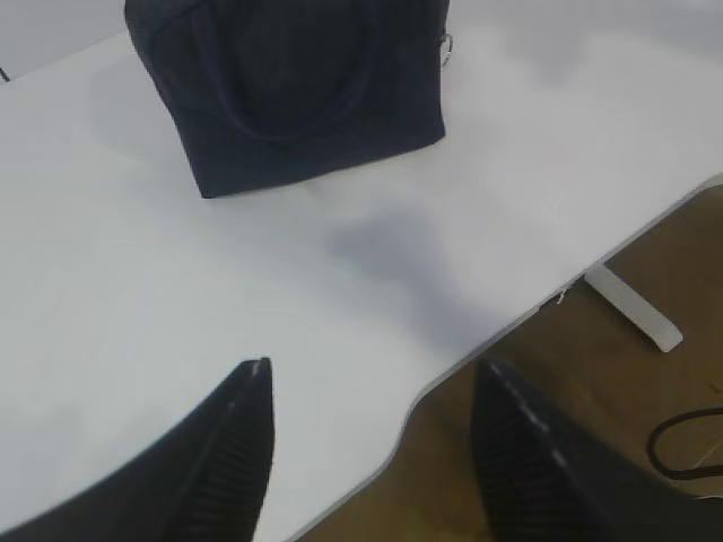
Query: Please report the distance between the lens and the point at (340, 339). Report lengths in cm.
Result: I'd estimate 40.1 cm.
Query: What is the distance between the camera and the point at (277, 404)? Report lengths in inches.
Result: Its depth is about 14.9 in.
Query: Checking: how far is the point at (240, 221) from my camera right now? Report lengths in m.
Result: Somewhere near 0.470 m.
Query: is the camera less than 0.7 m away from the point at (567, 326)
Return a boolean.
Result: False
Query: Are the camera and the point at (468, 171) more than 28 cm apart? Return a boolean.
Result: True
